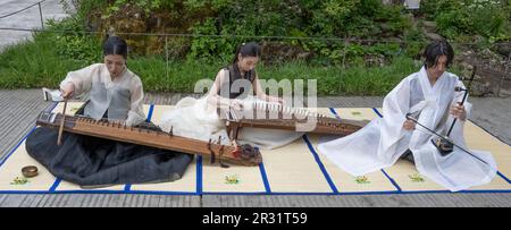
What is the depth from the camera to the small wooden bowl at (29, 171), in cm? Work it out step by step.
Edge pixels: (21, 171), (38, 171)
Physical size across the view ≈ 12.0 cm
Size in pixels = 38 - 21 = 17 px
Focal length ≈ 490 px
Distance = focal length * physical size / size in pixels = 490 * 12.0 / 17 = 345.9 cm
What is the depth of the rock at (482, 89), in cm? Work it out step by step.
Edge pixels: (469, 88), (491, 88)
Physical size across the view ≈ 27.6 cm
Size in pixels = 491 - 469 = 22 px
Distance = focal length * physical size / size in pixels = 490 * 27.6 / 22 = 614.7 cm
